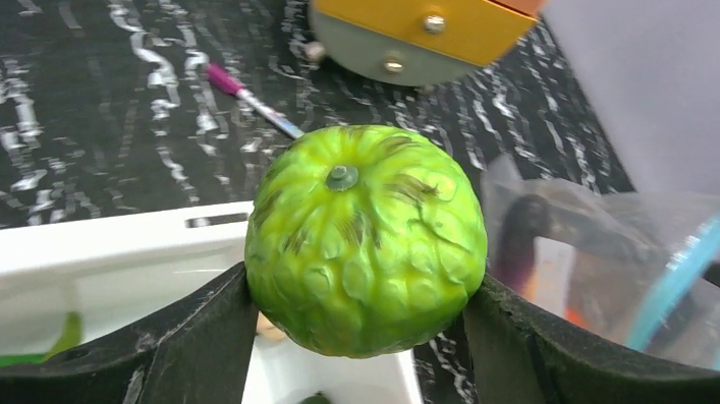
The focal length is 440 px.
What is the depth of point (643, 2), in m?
0.733
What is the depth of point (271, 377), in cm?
38.0
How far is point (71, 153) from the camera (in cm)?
37.0
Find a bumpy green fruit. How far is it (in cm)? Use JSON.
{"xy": [366, 242], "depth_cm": 10.4}
